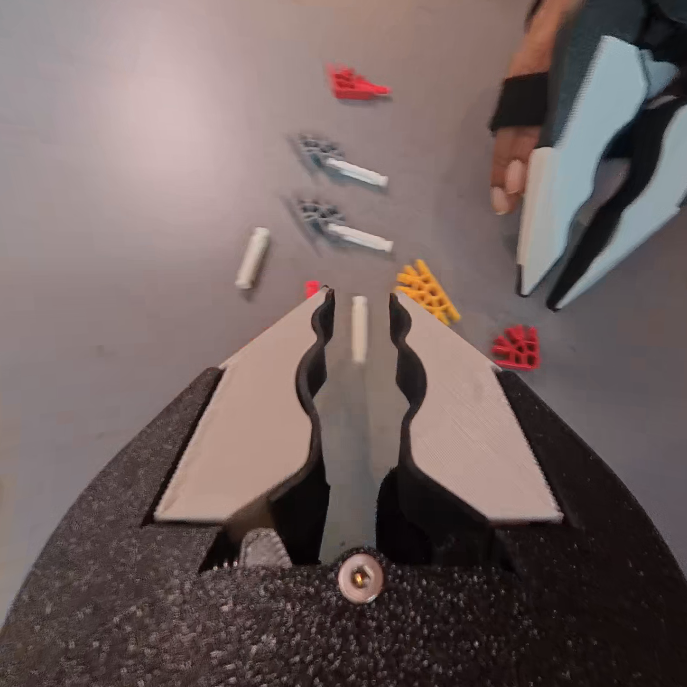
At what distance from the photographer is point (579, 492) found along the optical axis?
66mm

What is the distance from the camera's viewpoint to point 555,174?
0.152 meters

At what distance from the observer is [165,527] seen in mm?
65

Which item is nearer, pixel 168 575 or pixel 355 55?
pixel 168 575

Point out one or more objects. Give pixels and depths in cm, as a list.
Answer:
- short white rod (358, 328): 18.3 cm

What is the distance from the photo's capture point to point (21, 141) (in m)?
0.200

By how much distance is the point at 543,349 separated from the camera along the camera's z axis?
0.647 ft

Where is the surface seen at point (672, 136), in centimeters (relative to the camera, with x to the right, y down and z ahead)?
(13.5, -8.5, 14.4)

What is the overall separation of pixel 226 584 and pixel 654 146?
0.210 meters

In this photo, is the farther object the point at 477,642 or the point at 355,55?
the point at 355,55

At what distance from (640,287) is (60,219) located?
0.316 metres

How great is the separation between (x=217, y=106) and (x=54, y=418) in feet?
0.601

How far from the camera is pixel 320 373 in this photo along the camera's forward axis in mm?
107

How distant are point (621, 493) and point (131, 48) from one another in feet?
1.015

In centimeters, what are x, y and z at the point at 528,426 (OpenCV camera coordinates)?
(4.0, 1.7, 7.9)

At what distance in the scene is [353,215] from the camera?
0.211 m

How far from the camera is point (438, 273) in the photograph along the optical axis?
0.205m
